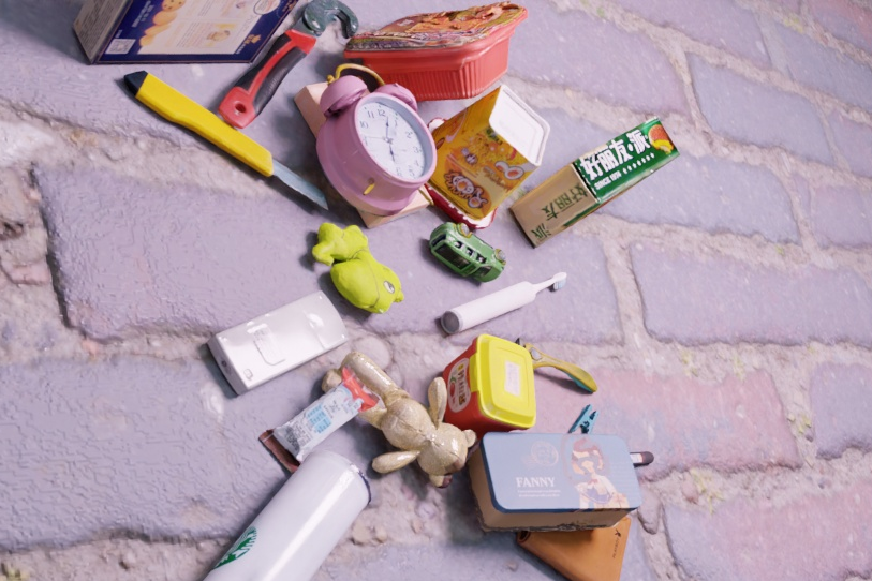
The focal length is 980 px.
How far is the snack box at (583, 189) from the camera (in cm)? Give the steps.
Edges: (519, 227), (667, 132)
Actual size across the view ≈ 22.0 cm
Apparent size = √((667 − 519)² + (227 − 132)²) = 176 px
Distance from the camera = focal length × actual size ÷ apparent size = 980 × 22.0 ÷ 176 = 122.5 cm
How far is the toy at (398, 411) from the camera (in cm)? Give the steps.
Edges: (354, 351), (443, 487)
Actual size across the view ≈ 15.2 cm
Apparent size = √((443 − 354)² + (487 − 351)²) = 163 px
Distance from the camera = focal length × actual size ÷ apparent size = 980 × 15.2 ÷ 163 = 91.4 cm
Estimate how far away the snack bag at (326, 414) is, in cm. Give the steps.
Edges: (273, 457), (362, 384)
Actual size across the view ≈ 10.1 cm
Apparent size = √((362 − 273)² + (457 − 384)²) = 115 px
Distance from the camera = focal length × actual size ÷ apparent size = 980 × 10.1 ÷ 115 = 86.1 cm
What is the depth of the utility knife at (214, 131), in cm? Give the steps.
Edges: (124, 76), (328, 204)
Actual size across the view ≈ 22.6 cm
Apparent size = √((328 − 124)² + (204 − 76)²) = 241 px
Distance from the camera = focal length × actual size ÷ apparent size = 980 × 22.6 ÷ 241 = 91.9 cm
